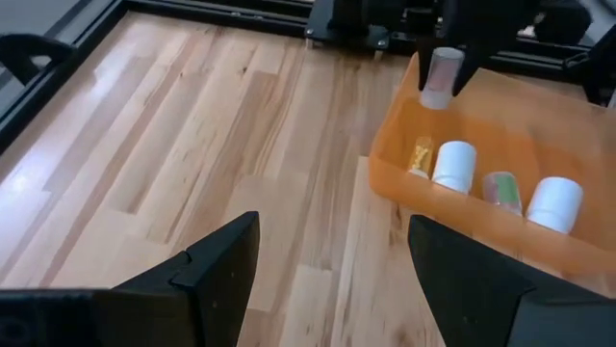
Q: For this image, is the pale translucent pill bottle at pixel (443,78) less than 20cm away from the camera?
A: no
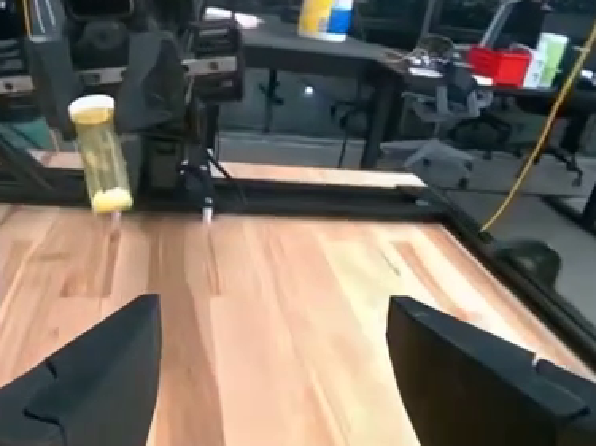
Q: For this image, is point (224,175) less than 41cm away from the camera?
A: no
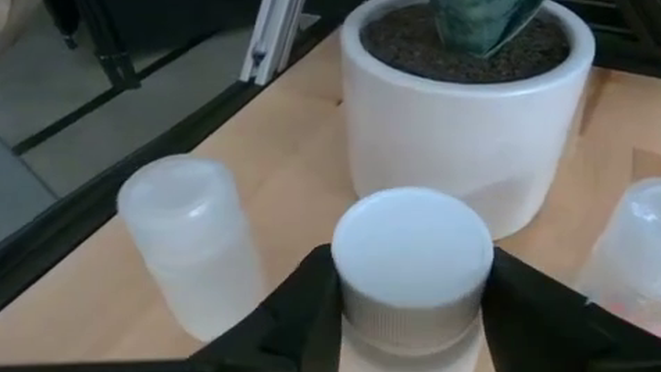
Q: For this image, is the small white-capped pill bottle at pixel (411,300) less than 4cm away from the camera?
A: no
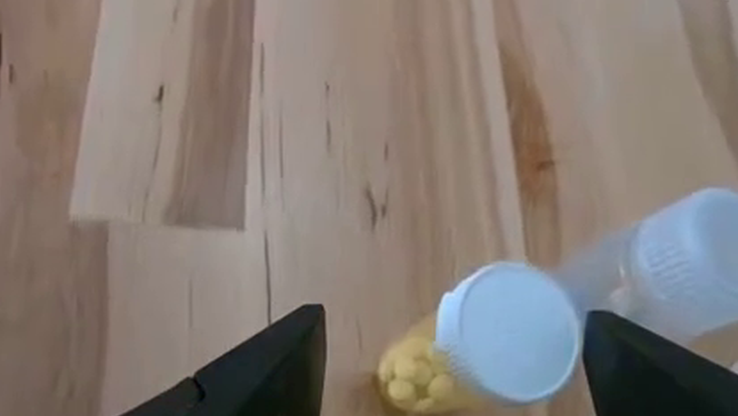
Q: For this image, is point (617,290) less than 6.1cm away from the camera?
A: no
